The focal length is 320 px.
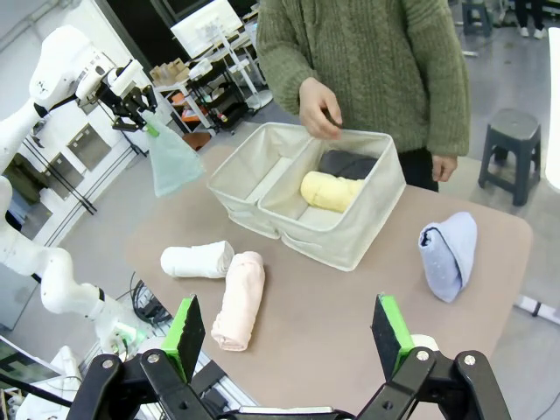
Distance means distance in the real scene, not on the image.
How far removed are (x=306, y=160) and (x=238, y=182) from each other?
244 mm

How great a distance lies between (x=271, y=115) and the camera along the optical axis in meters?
3.220

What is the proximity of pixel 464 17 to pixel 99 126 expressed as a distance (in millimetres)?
4754

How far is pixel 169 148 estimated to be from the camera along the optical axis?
682mm

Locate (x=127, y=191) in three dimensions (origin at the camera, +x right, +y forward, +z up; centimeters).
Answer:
(-186.2, 354.0, 32.3)

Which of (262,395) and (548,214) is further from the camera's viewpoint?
(548,214)

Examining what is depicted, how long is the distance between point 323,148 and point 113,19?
4.153 metres

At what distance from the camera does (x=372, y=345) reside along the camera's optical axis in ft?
1.764

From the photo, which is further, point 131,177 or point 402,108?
point 131,177

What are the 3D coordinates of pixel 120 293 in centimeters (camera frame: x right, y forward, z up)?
(-134.4, 237.7, -63.3)

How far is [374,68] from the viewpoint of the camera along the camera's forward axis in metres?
0.633

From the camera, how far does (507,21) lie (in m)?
2.638

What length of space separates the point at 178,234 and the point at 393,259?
68.5 cm

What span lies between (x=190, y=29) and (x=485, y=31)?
10.770 ft

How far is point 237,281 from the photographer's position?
0.669 m

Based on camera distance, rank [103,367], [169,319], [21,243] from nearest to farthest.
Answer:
[103,367] < [21,243] < [169,319]

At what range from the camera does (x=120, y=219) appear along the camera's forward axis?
3.159 meters

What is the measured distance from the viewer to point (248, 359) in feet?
2.053

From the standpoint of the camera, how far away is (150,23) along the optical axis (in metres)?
3.555

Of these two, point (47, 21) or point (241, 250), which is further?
point (47, 21)

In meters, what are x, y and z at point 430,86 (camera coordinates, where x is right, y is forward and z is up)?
(0.331, 0.611, 0.292)

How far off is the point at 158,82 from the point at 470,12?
3.729 metres

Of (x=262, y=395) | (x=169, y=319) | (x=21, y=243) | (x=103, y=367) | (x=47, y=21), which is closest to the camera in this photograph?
(x=103, y=367)
